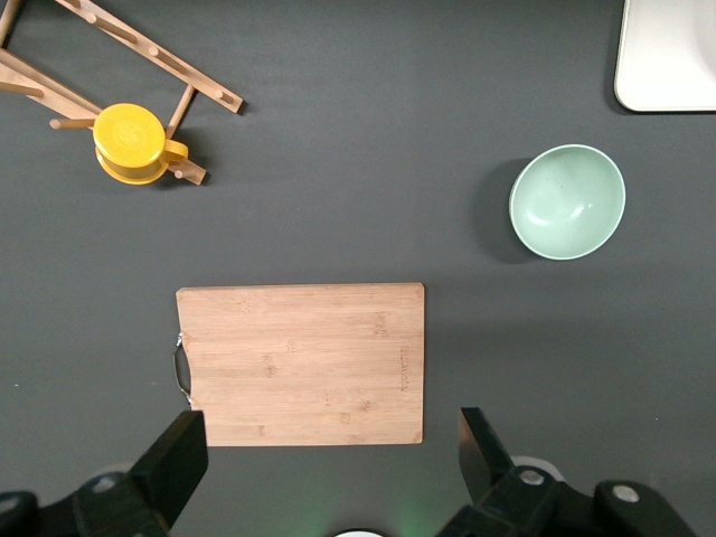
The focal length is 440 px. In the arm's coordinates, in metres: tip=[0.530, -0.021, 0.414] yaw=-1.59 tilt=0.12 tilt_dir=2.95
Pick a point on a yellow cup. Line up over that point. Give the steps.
Yellow cup: pixel (135, 151)
Where the gripper would land: (359, 254)
Offset right in the image: about -0.225 m
Offset up in the image: about 0.131 m
Image right, in the arm's axes = (cos(yaw), sin(yaw)) = (cos(-1.59), sin(-1.59)) = (-0.019, -1.000)
Image up, in the arm's axes = (-sin(yaw), cos(yaw)) = (1.000, -0.019)
Move = offset right * image right + offset up * image up = -0.225 * (-0.019, -1.000) + 0.131 * (1.000, -0.019) = (0.135, 0.223) m
New position = tip + move = (0.530, -0.021) + (0.135, 0.223) = (0.665, 0.202) m
Distance to move = sqrt(0.135^2 + 0.223^2) = 0.261 m
Lined up to begin with (within 0.02 m)? 0.261 >= 0.02, so no
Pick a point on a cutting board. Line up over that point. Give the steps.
Cutting board: pixel (297, 364)
Where the gripper would land: (359, 254)
Offset right in the image: about -0.089 m
Offset up in the image: about -0.148 m
Image right, in the arm's axes = (cos(yaw), sin(yaw)) = (cos(-1.59), sin(-1.59)) = (-0.019, -1.000)
Image up, in the arm's axes = (-sin(yaw), cos(yaw)) = (1.000, -0.019)
Move = offset right * image right + offset up * image up = -0.089 * (-0.019, -1.000) + (-0.148) * (1.000, -0.019) = (-0.146, 0.092) m
New position = tip + move = (0.530, -0.021) + (-0.146, 0.092) = (0.384, 0.071) m
Distance to move = sqrt((-0.146)^2 + 0.092^2) = 0.173 m
Lined up to begin with (within 0.02 m)? 0.173 >= 0.02, so no
